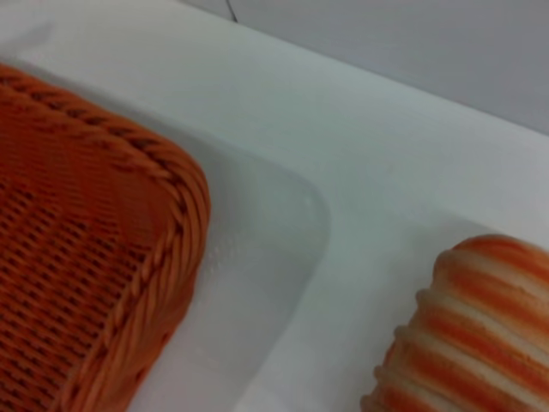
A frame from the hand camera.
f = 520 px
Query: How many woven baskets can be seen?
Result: One basket
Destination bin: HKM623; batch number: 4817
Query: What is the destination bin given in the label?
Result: The destination bin is HKM623.
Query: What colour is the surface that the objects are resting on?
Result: The surface is white.
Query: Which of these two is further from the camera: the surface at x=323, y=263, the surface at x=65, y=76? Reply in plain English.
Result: Farther: the surface at x=65, y=76
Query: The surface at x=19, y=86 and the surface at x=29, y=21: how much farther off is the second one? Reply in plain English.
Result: Looks like 145 mm.
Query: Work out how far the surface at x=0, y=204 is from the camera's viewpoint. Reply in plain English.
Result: Estimated at 298 mm.
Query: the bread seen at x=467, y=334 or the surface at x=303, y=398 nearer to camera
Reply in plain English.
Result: That would be the bread seen at x=467, y=334.
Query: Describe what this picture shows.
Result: A slightly blurry view of a white surface with part of an orange-brown woven basket on the left and a ridged, bread-like item in orange and cream at the lower right.
